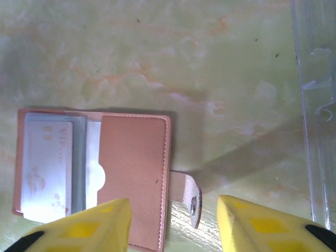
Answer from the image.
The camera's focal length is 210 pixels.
how far to the card holder at (134, 178) from the fingertips
(Unit: m) Just the number.
0.076

